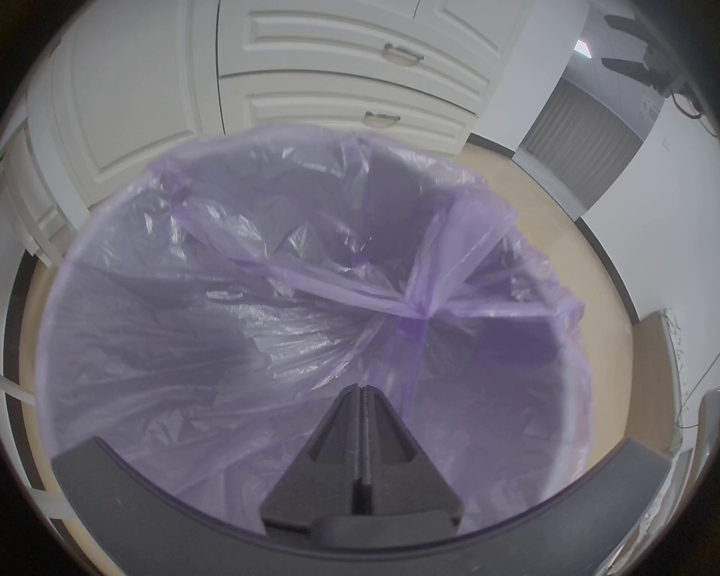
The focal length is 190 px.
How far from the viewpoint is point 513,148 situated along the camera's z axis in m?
1.405

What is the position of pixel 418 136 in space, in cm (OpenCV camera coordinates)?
(19.1, -49.2, 51.4)

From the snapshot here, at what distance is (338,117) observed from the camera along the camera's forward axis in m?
0.390

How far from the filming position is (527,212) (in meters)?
0.764

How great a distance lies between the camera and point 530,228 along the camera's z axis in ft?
2.182

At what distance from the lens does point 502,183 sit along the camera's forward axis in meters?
0.876

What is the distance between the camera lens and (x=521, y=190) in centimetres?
94.9

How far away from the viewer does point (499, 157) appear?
1.315m

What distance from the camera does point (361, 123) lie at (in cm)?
42.4

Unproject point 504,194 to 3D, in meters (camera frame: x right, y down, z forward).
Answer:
(0.736, -0.480, 0.783)

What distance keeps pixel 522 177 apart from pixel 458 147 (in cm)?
122.8

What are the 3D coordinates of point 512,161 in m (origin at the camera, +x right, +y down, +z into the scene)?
(1.611, -1.351, 1.481)

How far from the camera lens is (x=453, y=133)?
1.748 ft

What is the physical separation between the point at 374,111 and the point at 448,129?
0.982ft
